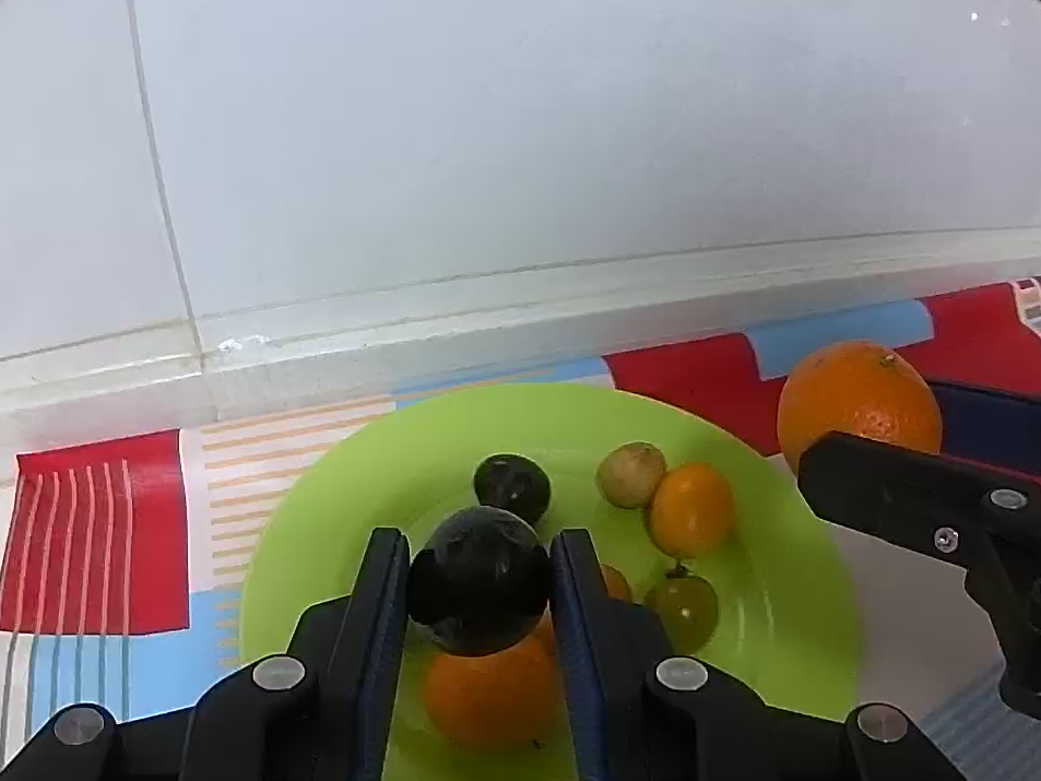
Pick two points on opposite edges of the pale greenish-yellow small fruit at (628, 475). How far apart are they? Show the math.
Physical size ≈ 2.8 cm
Endpoints: (612, 505), (647, 444)
Size in the image = sqrt((647 - 612)^2 + (505 - 444)^2) = 70 px
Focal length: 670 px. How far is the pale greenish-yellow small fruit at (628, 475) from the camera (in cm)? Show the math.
Depth = focal length * physical size / size in the image = 670 * 2.8 / 70 = 26.8 cm
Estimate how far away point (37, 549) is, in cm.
23.2
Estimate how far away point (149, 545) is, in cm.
24.8
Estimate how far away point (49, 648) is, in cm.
20.0
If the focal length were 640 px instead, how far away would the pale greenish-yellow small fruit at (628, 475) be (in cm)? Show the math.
Depth = focal length * physical size / size in the image = 640 * 2.8 / 70 = 25.6 cm
